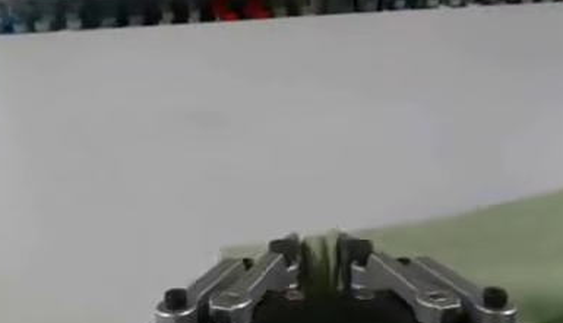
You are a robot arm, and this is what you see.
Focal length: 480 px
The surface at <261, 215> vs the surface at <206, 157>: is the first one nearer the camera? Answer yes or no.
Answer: yes
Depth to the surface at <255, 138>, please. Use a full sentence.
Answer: Looking through the camera, the surface at <255, 138> is about 39.2 centimeters away.
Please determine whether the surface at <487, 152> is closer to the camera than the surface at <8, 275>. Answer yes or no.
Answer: no
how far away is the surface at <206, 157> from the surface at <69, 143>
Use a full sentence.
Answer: The surface at <69, 143> and the surface at <206, 157> are 11.3 centimeters apart.
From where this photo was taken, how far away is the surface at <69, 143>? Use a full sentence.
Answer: From the viewpoint of this photo, the surface at <69, 143> is 38.5 centimeters away.
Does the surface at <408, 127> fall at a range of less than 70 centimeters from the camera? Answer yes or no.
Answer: yes
